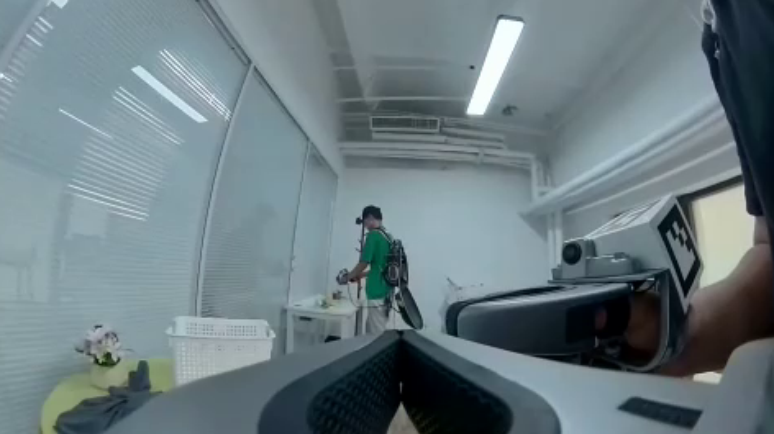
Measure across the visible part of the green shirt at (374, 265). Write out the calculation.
Actual size: about 66.6 cm
Opposite edges: (373, 299), (376, 230)
Apparent size = sqrt((376 - 373)^2 + (299 - 230)^2) = 69 px
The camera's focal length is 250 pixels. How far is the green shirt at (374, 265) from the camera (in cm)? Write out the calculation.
Depth = focal length * actual size / apparent size = 250 * 66.6 / 69 = 241.3 cm
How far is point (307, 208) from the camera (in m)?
2.454
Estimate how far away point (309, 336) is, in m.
2.331
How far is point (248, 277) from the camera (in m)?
1.487
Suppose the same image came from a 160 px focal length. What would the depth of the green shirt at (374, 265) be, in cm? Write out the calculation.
Depth = focal length * actual size / apparent size = 160 * 66.6 / 69 = 154.4 cm
